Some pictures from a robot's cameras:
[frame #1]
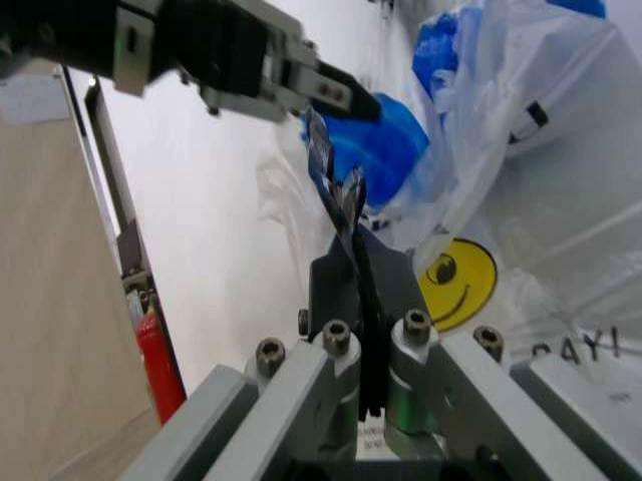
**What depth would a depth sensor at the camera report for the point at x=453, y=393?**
7.5cm

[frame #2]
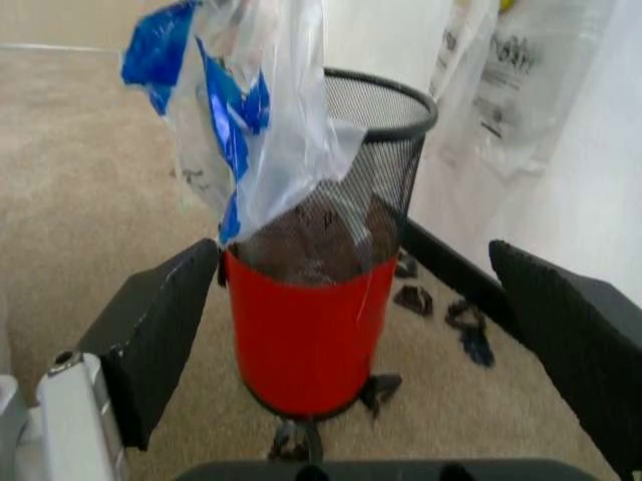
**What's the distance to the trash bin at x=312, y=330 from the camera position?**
32.4cm

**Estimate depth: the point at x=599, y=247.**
40.5cm

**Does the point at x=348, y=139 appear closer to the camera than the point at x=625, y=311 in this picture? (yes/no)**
no

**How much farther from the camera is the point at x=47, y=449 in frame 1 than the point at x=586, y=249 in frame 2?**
116.3cm

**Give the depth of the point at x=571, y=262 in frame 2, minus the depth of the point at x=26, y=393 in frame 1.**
-111.7cm

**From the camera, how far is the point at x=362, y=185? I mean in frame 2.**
26.5cm

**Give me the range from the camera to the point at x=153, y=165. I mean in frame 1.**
75.7cm

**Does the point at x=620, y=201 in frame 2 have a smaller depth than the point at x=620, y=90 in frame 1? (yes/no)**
no

